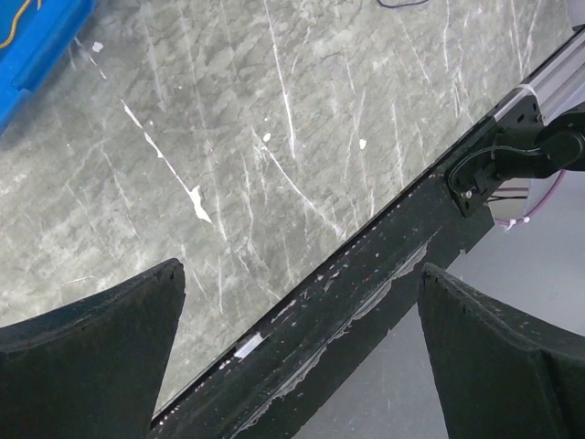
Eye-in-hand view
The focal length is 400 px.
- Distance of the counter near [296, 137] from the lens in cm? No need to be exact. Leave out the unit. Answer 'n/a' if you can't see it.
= 37
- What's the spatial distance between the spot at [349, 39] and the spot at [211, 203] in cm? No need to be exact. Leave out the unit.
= 21
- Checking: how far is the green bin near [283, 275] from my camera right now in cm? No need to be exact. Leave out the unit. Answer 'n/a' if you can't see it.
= n/a
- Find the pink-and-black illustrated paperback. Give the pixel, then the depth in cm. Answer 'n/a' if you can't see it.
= n/a
